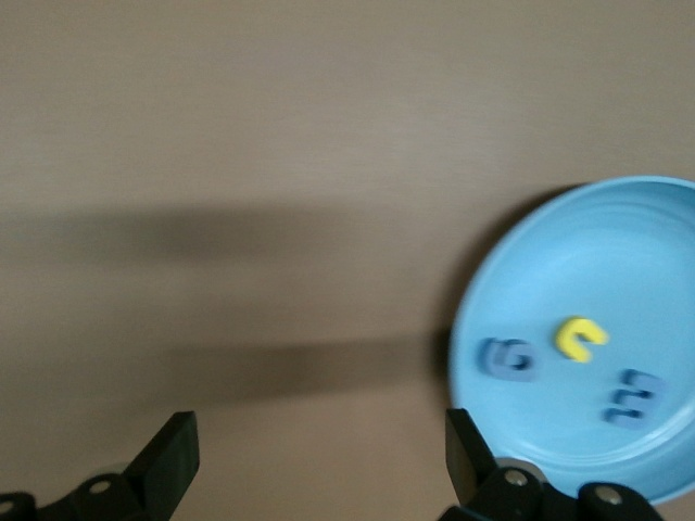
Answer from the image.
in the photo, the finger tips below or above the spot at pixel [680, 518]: above
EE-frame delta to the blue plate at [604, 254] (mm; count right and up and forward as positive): [159, 55, 83]
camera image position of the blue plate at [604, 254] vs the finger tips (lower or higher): higher
